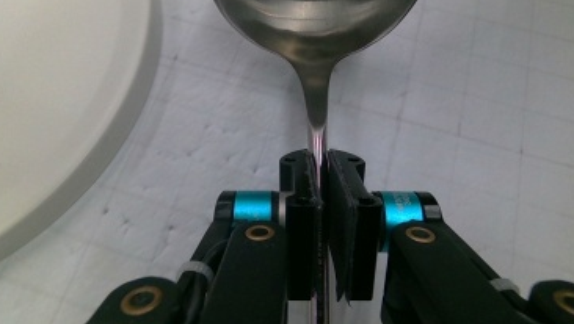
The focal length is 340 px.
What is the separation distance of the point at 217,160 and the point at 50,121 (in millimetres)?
61

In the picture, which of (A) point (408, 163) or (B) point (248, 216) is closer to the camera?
(B) point (248, 216)

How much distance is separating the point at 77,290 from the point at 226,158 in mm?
67

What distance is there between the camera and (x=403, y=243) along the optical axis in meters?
0.066

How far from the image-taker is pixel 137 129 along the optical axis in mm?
132

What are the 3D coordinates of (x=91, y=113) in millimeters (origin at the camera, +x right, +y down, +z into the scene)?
(-71, -18, 123)

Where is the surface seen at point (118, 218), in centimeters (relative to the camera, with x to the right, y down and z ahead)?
(-6.0, 2.0, 12.1)

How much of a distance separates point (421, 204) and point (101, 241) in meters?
0.106

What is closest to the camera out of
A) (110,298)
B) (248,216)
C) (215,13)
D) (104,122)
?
(110,298)

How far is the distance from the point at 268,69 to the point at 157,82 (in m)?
0.046

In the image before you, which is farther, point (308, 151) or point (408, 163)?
point (408, 163)

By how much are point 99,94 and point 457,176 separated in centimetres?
13.6

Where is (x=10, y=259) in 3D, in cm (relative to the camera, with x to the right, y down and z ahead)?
(-9.6, 3.4, 11.7)

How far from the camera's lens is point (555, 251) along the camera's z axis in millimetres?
118

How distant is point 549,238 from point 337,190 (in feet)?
0.297

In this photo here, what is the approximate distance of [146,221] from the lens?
121 millimetres

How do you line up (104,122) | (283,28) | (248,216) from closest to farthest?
(248,216), (283,28), (104,122)

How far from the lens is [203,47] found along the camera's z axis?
14.4 cm

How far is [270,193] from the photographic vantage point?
0.079m

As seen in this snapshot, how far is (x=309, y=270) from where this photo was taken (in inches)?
3.02

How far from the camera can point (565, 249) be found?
119mm

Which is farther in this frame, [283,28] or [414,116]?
[414,116]

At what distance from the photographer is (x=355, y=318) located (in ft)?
0.340
